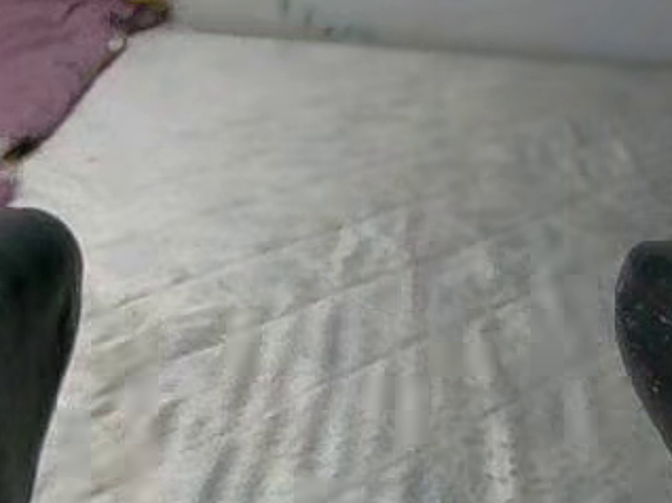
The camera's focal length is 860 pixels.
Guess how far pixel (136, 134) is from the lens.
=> 107 centimeters
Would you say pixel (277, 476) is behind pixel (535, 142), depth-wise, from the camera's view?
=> no
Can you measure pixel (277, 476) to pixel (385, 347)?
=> 17 centimeters
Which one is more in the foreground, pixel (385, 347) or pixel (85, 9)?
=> pixel (385, 347)
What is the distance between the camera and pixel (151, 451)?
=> 63 centimeters
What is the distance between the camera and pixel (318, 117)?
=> 115 centimeters
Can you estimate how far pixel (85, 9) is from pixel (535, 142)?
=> 73 centimeters
